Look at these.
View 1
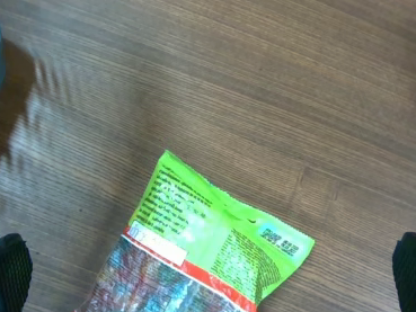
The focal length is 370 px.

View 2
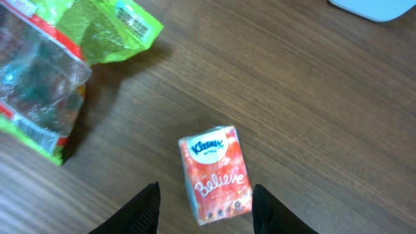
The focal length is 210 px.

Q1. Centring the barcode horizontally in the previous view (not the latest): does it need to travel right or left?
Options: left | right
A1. left

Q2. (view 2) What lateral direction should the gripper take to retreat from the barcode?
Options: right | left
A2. right

